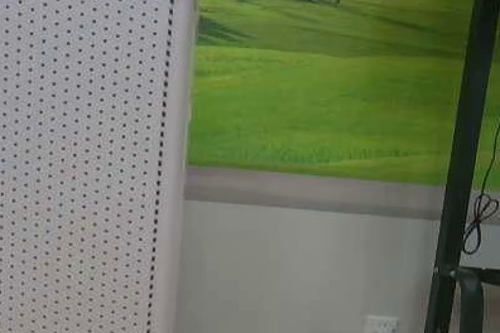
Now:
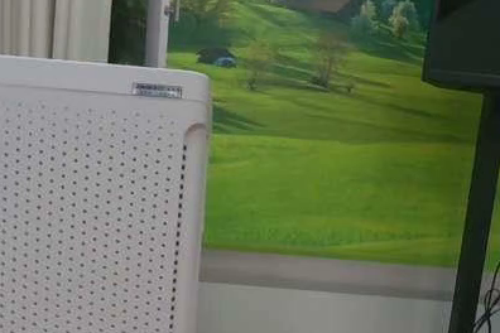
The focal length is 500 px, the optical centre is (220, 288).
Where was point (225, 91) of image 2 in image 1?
[212, 1]
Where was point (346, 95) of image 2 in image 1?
[335, 6]
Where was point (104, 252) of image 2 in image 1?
[88, 113]
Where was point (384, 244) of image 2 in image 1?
[373, 161]
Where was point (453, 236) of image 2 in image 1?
[442, 153]
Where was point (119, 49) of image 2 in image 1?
out of view
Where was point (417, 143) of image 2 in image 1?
[406, 57]
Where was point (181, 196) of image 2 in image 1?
[168, 53]
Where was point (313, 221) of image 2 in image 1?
[301, 137]
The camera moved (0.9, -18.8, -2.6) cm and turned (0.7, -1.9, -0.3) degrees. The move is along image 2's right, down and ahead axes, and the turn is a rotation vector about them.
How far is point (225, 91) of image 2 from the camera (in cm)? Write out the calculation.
In image 1: (212, 1)
Lens distortion: small
Corrected for the turn = (212, 1) rotated by (-0.7, 1.9, 0.3) degrees = (230, 9)
Shift in y = 9 - 91 = -82 px
Pixels from centre = 9 - 288 = -279 px
Depth = (focal length × move down - pixels from centre × move ahead) / shift = (500 × (-18.8) - (-279) × (-2.6)) / (-82) = (-9400 - 725.4) / (-82) = -10125.4 / (-82) = 123.5 cm
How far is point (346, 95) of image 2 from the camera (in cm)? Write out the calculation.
In image 1: (335, 6)
Lens distortion: small
Corrected for the turn = (335, 6) rotated by (-0.7, 1.9, 0.3) degrees = (353, 12)
Shift in y = 12 - 95 = -83 px
Pixels from centre = 12 - 288 = -276 px
Depth = (focal length × move down - pixels from centre × move ahead) / shift = (500 × (-18.8) - (-276) × (-2.6)) / (-83) = (-9400 - 717.6) / (-83) = -10117.6 / (-83) = 121.9 cm
